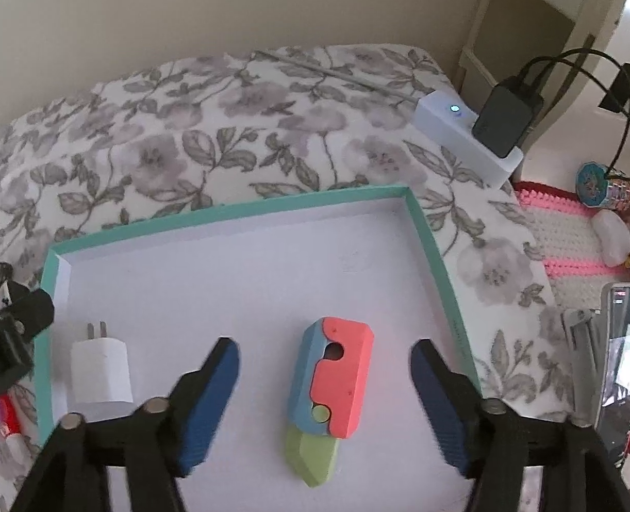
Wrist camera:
Q: Compare the spot at pixel [92, 368] with the spot at pixel [138, 220]: which one is closer to the camera?
A: The spot at pixel [92, 368]
Q: Looking at this photo, what's the depth of the spot at pixel [514, 495]? In inches, please.
A: 1.5 in
Q: Say the depth of the spot at pixel [342, 100]. In inches, please.
A: 12.2 in
Q: Distance of the spot at pixel [357, 245] from the lens? In inches, please.
A: 9.1 in
Q: Does the spot at pixel [227, 311] fall at a range of less than 5 in from the camera?
A: No
Q: At what distance from the camera does the spot at pixel [490, 39] appear? In inches, please.
A: 14.0 in
Q: The spot at pixel [92, 368] from the spot at pixel [514, 495], distance? In inches, please.
A: 8.5 in
